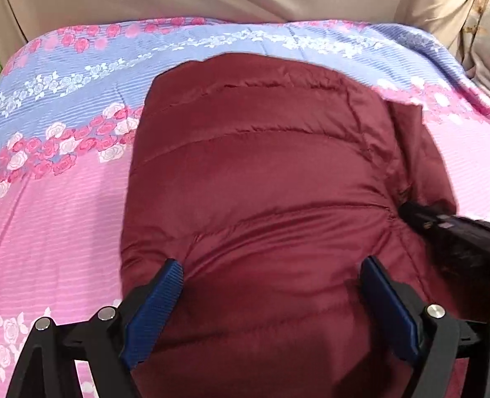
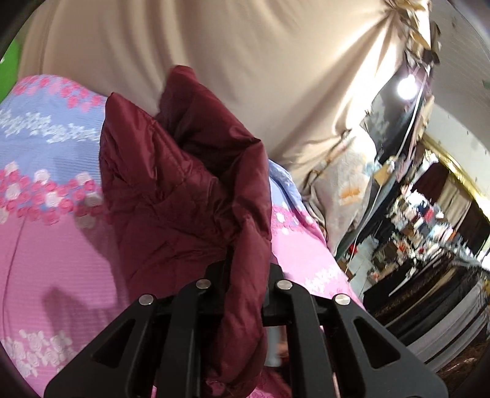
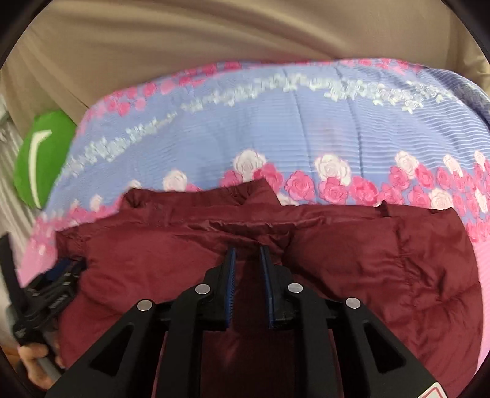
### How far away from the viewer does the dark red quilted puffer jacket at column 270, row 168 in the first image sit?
146 millimetres

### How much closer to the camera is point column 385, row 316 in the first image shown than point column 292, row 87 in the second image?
504 millimetres

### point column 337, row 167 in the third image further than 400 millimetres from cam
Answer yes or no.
no

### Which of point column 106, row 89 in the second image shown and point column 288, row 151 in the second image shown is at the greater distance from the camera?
point column 288, row 151 in the second image shown

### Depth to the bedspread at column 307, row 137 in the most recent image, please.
189 millimetres

